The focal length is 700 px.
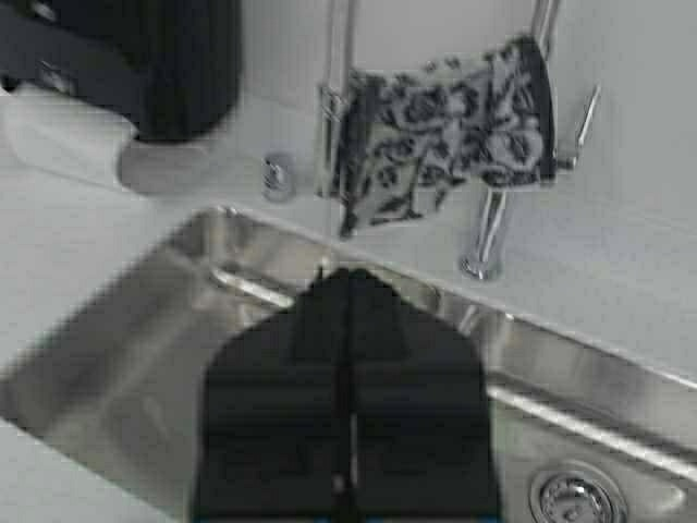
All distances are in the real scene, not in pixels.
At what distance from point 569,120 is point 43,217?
0.625 metres

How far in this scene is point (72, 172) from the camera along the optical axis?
2.898ft

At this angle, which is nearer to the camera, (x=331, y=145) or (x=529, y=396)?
(x=331, y=145)

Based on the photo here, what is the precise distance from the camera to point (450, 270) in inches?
33.05

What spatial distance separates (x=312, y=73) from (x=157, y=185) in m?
0.248

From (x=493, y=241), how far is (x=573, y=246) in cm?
11.0

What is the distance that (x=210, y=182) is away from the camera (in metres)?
0.934

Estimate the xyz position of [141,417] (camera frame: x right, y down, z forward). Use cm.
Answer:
(-27.3, 20.0, 81.1)

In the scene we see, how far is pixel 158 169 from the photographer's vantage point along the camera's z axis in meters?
0.932

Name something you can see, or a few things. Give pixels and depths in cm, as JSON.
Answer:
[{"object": "cloth", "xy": [447, 131], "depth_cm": 63.9}]

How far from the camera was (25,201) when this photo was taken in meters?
0.871

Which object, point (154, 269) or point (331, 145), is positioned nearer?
point (331, 145)

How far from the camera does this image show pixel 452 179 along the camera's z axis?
0.678 meters

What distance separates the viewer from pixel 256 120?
0.942 meters

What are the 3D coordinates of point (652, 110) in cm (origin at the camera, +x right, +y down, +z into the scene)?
(27.9, -13.7, 71.4)

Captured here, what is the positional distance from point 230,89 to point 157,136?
0.113m

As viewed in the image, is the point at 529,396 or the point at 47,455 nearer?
the point at 47,455

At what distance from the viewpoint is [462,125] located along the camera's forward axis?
643 mm
